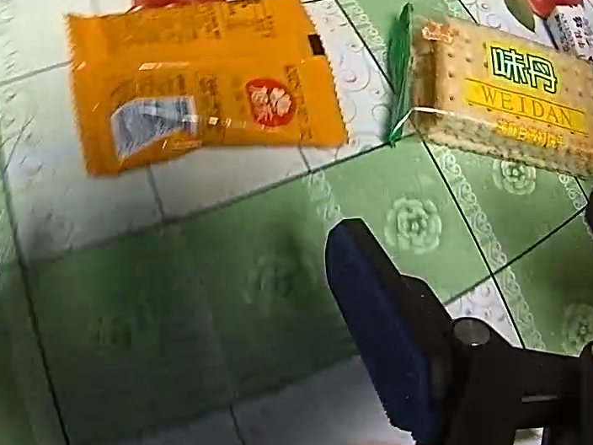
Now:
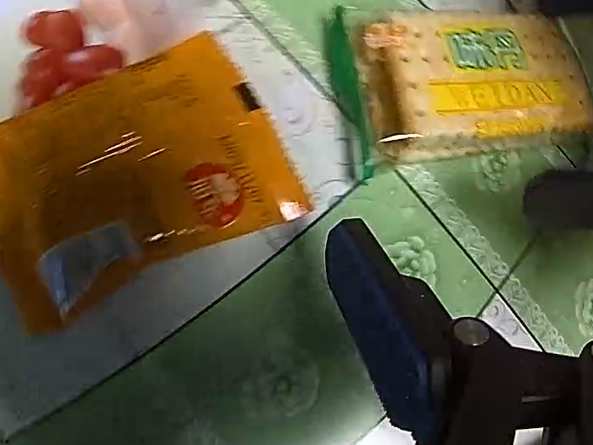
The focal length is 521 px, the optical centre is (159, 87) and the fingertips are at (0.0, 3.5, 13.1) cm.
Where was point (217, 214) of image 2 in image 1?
[268, 118]
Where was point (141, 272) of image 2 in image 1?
[194, 150]
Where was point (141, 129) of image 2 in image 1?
[225, 43]
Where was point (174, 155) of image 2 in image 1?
[246, 67]
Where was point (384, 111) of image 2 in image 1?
[423, 91]
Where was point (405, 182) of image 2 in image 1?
[430, 155]
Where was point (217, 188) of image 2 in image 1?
[273, 99]
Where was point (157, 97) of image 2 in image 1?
[244, 25]
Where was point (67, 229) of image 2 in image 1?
[145, 94]
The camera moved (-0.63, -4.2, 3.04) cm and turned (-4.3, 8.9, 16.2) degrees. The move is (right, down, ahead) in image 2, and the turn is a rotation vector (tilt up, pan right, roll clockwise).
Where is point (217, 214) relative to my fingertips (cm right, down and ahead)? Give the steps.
Same point in image 1: (268, 118)
Lens distortion: small
Corrected for the turn = (268, 118) rotated by (4.3, -8.9, -16.2) degrees = (185, 59)
Disparity in y = 59 - 214 = -155 px
Pixels from centre = 59 - 87 = -28 px
Depth = (focal length · move down - pixels from centre · move ahead) / disparity = (521 · (-4.2) - (-28) · 3.04) / (-155) = (-2188.2 - (-85.12)) / (-155) = -2103.08 / (-155) = 13.6 cm
Right of the camera = (x - centre x) · depth / focal length = (217 - 159) · 13.6 / 521 = 1.5 cm
Down from the camera = (y - centre y) · depth / focal length = (214 - 87) · 13.6 / 521 = 3.3 cm
Offset = (right, down, depth) - fingertips = (1.5, 3.3, 13.6) - (0.0, 3.5, 13.1) = (1.5, -0.2, 0.5) cm
Would the fingertips close on that exact spot? yes
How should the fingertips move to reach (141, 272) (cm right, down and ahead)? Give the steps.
Same point in image 1: (194, 150)
Lens distortion: small
Corrected for the turn = (194, 150) rotated by (4.3, -8.9, -16.2) degrees = (125, 110)
Disparity in y = 110 - 272 = -162 px
Pixels from centre = 110 - 87 = 23 px
Depth = (focal length · move down - pixels from centre · move ahead) / disparity = (521 · (-4.2) - 23 · 3.04) / (-162) = (-2188.2 - 69.92) / (-162) = -2258.12 / (-162) = 13.9 cm
Right of the camera ≈ -0.5 cm
Down from the camera ≈ 5.2 cm
Offset = (right, down, depth) - fingertips = (-0.5, 5.2, 13.9) - (0.0, 3.5, 13.1) = (-0.5, 1.7, 0.8) cm
Would the fingertips close on that exact spot? no
